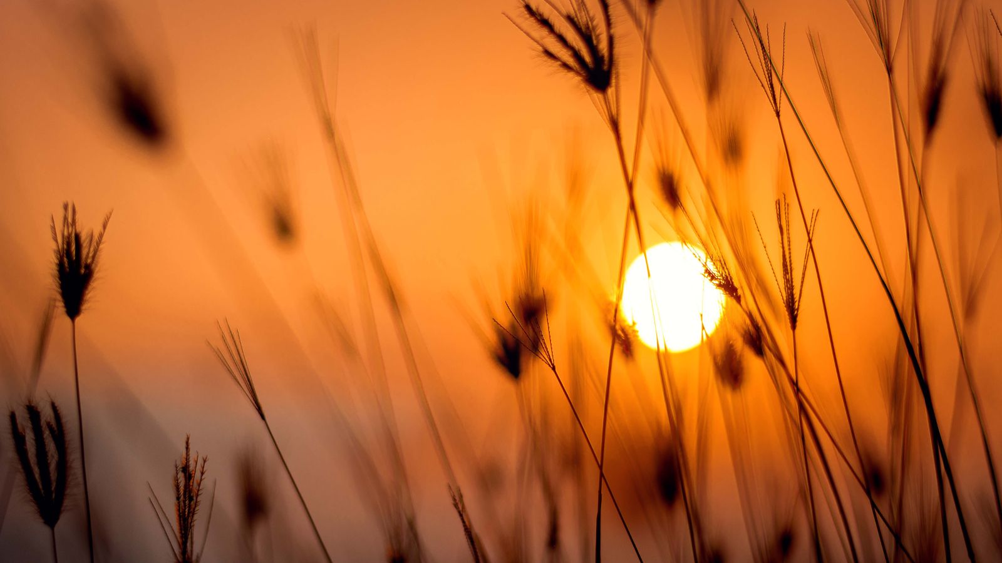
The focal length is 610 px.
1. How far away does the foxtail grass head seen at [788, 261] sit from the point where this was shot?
31 centimeters
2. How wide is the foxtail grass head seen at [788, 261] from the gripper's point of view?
2 centimeters
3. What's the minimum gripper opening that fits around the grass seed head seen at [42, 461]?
3 centimeters
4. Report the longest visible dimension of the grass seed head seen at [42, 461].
7 centimeters
